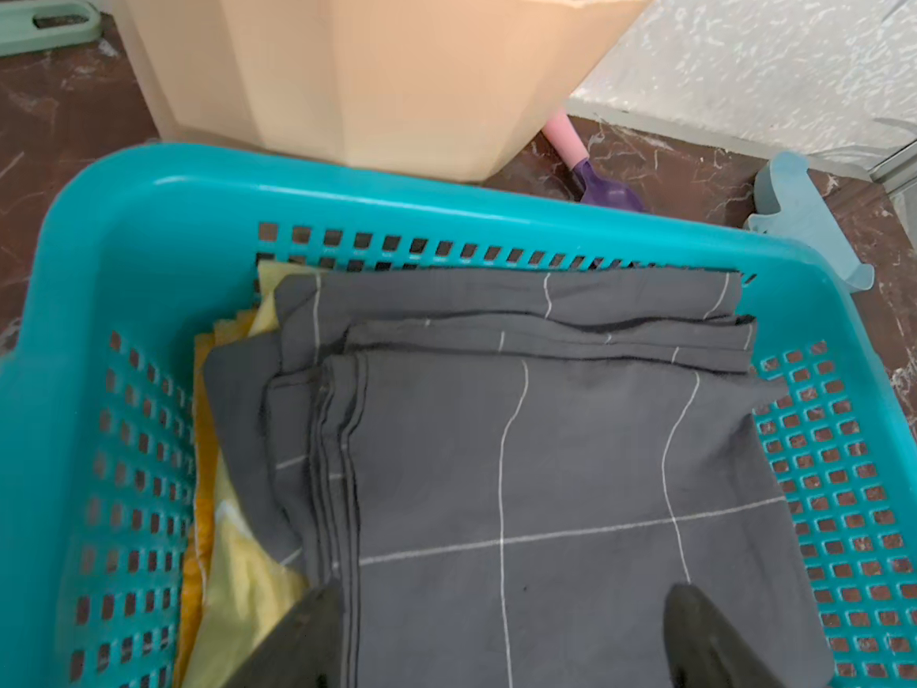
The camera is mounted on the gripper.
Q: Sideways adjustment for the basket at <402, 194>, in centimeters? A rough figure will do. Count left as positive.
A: 3
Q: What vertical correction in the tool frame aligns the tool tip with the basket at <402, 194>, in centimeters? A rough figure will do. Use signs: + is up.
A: 4
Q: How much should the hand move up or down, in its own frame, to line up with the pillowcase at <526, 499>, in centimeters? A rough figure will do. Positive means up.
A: -8
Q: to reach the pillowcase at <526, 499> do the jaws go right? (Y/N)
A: Y
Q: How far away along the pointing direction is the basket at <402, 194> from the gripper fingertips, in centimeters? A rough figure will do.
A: 12
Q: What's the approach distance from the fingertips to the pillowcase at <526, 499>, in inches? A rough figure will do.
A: 4
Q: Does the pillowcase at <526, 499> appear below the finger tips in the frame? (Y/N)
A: N
